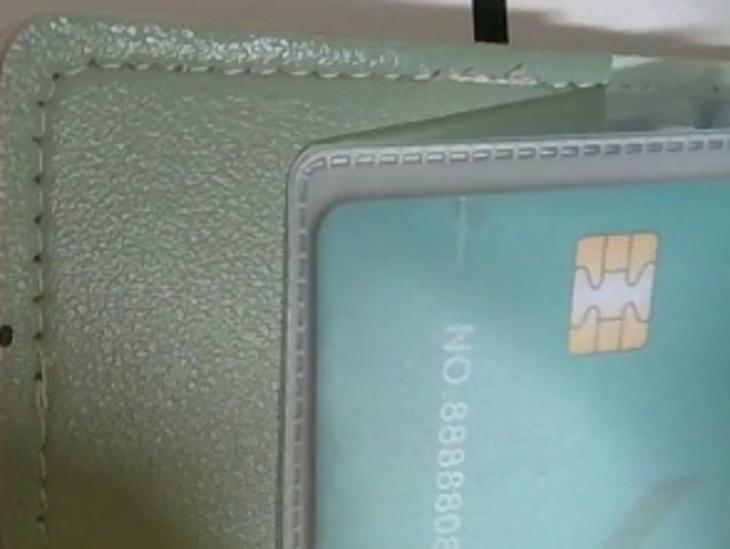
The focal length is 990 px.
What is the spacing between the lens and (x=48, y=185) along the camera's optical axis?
0.070 meters

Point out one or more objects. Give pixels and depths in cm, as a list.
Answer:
- card holder [145,371]: 7.6 cm
- teal chip card [554,495]: 9.4 cm

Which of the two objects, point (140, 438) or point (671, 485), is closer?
point (140, 438)

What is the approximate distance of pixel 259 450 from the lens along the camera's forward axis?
0.082m

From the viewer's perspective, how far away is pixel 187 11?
3.17 inches

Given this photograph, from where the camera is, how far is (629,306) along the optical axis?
0.093m

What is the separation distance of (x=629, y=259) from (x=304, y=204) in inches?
1.22

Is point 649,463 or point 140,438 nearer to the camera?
point 140,438

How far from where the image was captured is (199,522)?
0.265 ft

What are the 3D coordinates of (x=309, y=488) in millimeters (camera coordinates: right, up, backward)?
(-5, -19, -85)

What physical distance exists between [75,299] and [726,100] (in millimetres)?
67

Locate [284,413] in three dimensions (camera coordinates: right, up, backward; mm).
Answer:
(-7, -12, -83)

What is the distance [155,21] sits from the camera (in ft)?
0.239

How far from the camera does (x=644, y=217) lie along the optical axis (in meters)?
0.092

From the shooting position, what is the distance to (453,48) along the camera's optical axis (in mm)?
87

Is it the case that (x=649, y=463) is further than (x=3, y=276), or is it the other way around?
(x=649, y=463)
